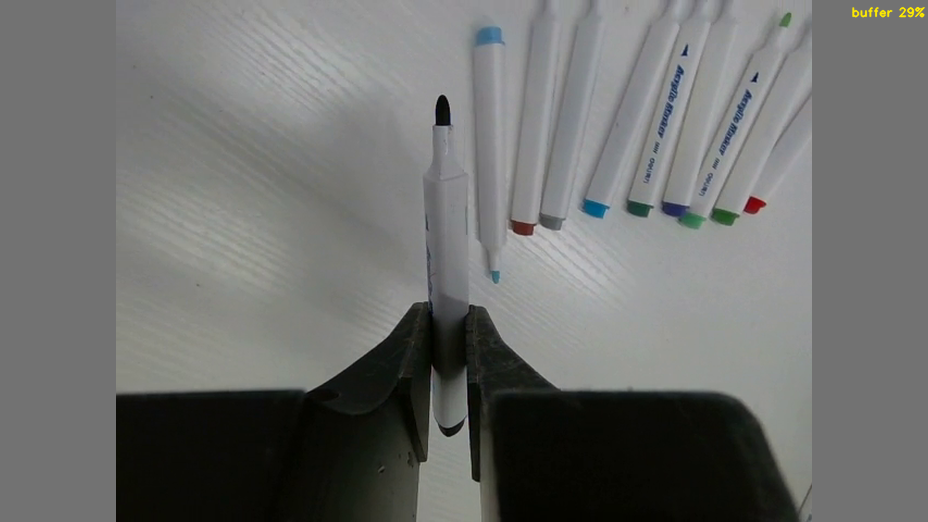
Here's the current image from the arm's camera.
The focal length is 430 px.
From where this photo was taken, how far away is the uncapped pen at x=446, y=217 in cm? 11.9 centimetres
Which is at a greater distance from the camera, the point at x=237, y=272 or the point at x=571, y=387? the point at x=571, y=387
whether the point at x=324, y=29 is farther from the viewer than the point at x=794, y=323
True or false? false
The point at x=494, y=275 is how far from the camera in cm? 21.0 centimetres
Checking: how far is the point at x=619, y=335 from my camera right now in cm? 24.4 centimetres
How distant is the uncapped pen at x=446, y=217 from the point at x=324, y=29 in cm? 10.2 centimetres
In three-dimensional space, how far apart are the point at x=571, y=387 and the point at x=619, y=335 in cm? 4.1 centimetres
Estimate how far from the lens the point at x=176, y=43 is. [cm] 15.2 centimetres
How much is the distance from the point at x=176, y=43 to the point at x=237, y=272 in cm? 8.8 centimetres
